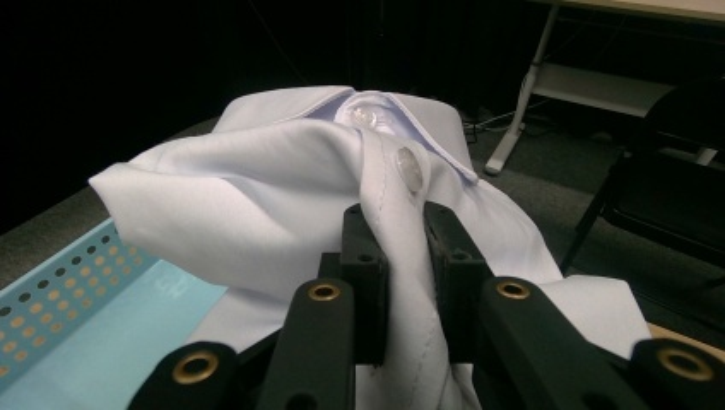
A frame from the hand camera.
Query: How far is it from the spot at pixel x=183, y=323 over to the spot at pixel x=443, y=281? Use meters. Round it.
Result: 0.37 m
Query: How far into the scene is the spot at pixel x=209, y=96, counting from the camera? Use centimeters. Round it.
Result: 168 cm
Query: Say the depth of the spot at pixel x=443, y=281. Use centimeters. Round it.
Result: 8 cm
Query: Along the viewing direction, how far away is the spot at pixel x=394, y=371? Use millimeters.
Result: 79 mm
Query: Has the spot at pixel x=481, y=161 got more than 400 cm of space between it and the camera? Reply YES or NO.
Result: NO
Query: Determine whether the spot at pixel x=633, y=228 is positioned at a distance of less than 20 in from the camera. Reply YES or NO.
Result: NO
